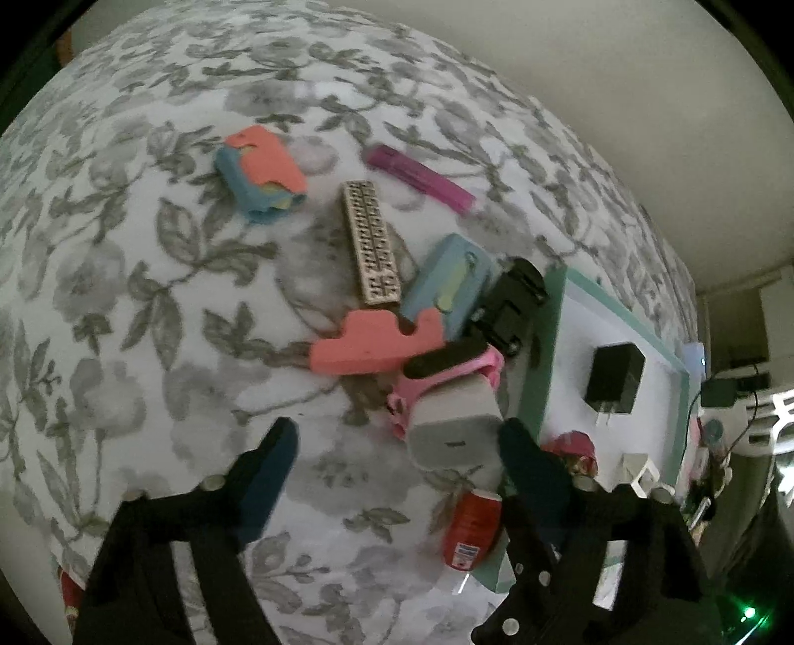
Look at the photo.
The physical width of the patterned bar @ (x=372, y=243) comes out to two centimetres.
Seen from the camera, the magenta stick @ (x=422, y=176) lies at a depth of nineteen centimetres.
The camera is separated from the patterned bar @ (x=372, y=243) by sixteen centimetres.
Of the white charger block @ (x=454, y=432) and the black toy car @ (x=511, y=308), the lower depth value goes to the white charger block.
